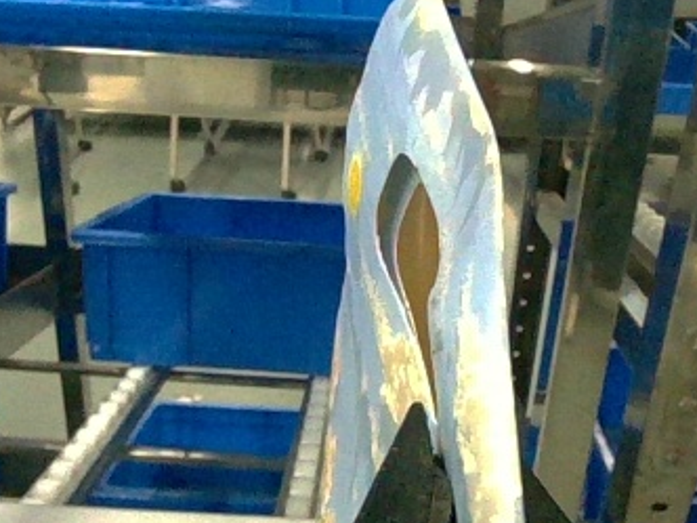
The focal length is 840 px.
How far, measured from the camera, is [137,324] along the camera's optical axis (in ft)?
3.48

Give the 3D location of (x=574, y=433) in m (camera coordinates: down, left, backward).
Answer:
(0.120, -0.158, -0.584)

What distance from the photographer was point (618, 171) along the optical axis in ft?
1.69

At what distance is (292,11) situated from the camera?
0.48 metres

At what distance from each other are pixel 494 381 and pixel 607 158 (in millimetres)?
465

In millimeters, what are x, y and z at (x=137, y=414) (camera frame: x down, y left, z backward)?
(180, 247, -999)

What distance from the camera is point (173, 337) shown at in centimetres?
106.4

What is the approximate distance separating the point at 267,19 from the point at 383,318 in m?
0.39

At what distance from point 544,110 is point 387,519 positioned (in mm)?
460

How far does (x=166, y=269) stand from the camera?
103.4cm

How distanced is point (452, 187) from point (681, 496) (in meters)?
0.62

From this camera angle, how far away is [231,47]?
20.35 inches

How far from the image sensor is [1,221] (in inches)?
51.74

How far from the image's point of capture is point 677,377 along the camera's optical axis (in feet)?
1.93

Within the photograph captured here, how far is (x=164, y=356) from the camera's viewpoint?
1072 mm

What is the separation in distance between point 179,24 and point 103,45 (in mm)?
63

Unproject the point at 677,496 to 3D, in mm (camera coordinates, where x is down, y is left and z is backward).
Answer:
(178, -250, -632)
